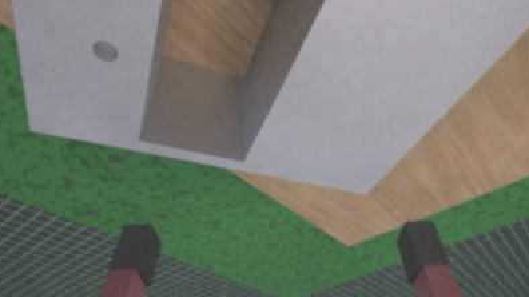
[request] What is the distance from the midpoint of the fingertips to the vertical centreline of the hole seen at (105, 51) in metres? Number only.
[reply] 0.07
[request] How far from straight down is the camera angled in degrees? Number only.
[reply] 48
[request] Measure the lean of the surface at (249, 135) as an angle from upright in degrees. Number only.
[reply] 1
